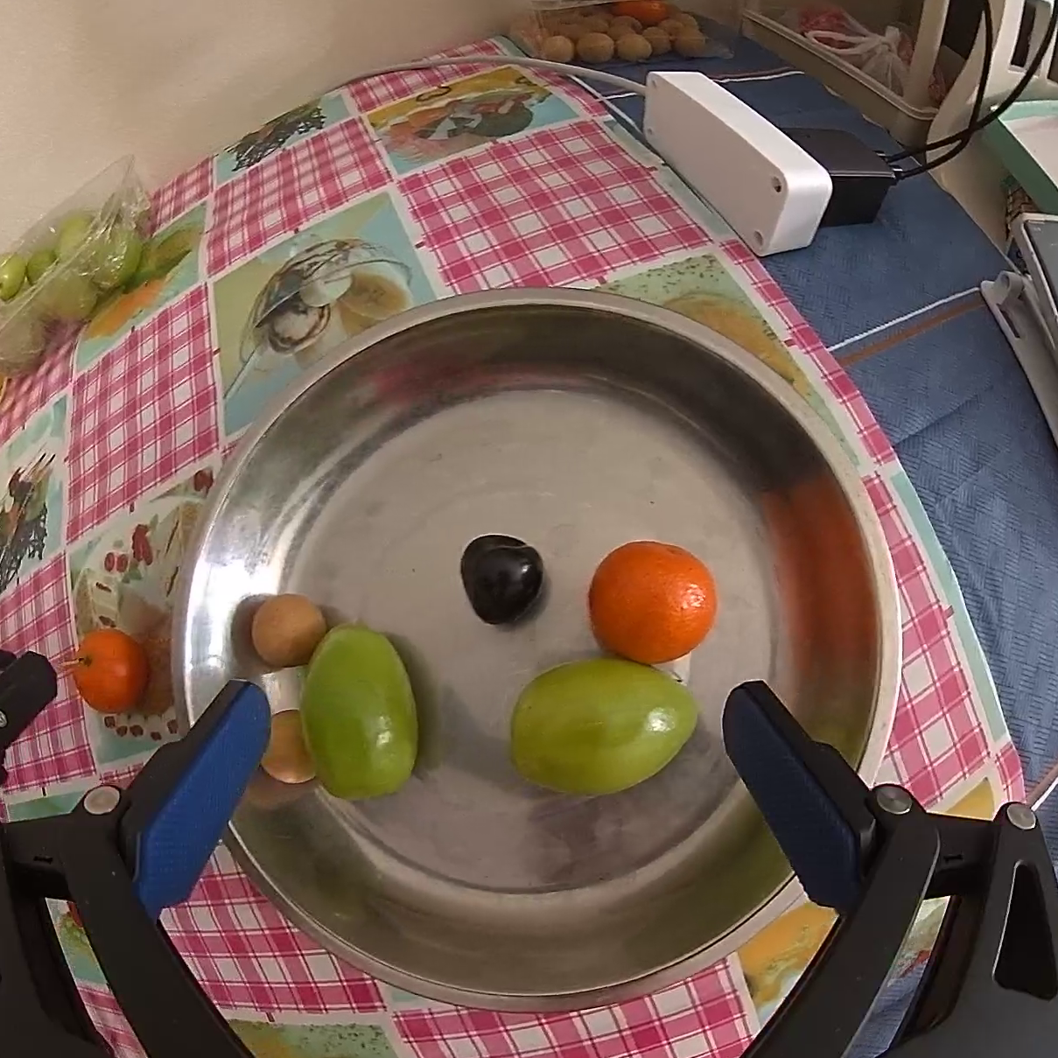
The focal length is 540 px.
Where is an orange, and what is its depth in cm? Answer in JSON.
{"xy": [653, 603], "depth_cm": 13.8}
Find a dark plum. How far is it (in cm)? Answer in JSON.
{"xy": [502, 571], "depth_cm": 15.8}
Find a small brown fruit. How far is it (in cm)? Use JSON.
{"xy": [288, 623], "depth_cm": 17.0}
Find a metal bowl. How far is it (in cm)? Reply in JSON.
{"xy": [571, 421], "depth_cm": 18.9}
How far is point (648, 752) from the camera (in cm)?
13.0
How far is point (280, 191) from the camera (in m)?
0.274
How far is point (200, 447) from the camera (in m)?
0.224
